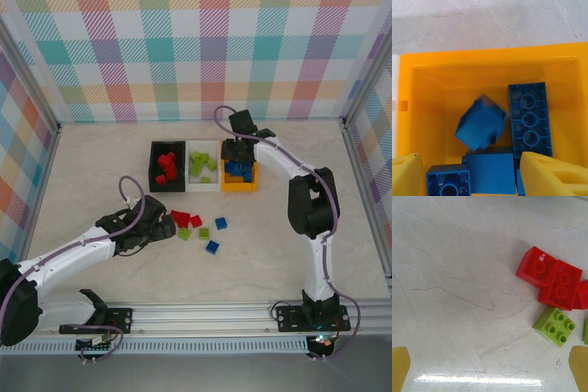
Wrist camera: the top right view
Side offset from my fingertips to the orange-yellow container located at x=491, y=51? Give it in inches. right by 0.5 in
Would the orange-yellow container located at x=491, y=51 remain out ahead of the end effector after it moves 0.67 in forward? yes
